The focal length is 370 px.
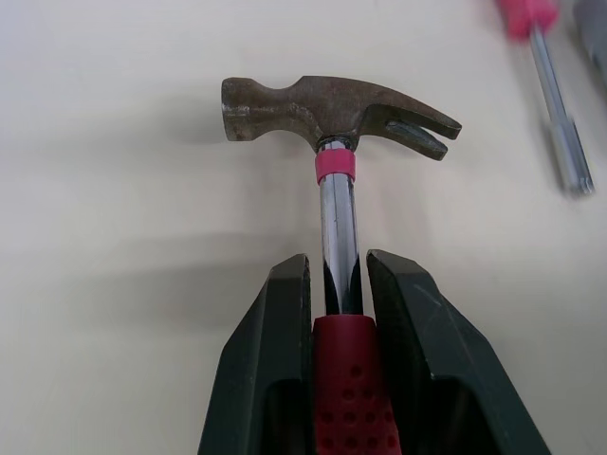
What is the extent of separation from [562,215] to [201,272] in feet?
0.431

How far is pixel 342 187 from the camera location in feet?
0.339

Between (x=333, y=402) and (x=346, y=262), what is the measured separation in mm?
33

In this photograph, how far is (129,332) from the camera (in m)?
0.109

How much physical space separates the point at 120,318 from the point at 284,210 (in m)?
0.061

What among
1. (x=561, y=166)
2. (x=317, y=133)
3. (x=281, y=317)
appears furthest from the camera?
(x=561, y=166)

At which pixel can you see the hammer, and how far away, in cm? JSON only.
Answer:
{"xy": [332, 110], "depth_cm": 11.2}

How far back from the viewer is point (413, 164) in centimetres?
13.9

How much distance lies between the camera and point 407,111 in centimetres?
11.7

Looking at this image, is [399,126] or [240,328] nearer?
[240,328]

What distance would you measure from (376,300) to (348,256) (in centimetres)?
1.4

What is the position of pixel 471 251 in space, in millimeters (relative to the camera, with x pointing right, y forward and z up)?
(57, 128, -7)

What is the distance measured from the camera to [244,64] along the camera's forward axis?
15.1 cm

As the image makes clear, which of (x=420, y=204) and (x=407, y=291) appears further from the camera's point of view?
(x=420, y=204)

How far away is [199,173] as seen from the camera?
0.430 feet

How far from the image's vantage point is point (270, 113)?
114 mm

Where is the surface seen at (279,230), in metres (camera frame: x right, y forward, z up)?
(-0.009, 0.125, 0.000)

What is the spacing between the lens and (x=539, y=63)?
0.525 feet
